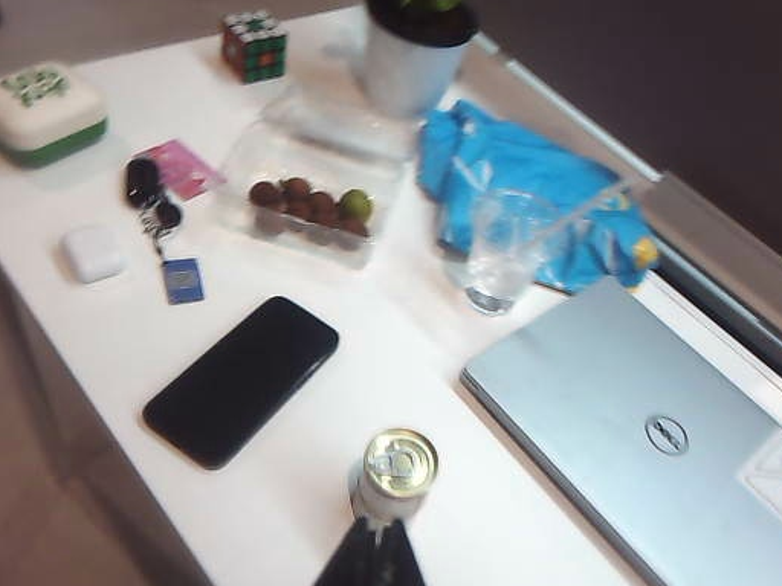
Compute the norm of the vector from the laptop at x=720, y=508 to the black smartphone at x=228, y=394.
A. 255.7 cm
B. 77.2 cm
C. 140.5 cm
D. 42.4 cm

D

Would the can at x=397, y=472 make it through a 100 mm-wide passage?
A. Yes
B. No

A

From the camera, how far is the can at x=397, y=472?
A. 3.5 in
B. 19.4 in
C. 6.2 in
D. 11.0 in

B

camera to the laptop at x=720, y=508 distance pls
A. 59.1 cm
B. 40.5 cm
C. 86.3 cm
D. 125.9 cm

A

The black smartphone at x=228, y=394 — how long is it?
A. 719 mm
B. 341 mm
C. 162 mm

C

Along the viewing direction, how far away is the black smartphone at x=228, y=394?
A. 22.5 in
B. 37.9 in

A

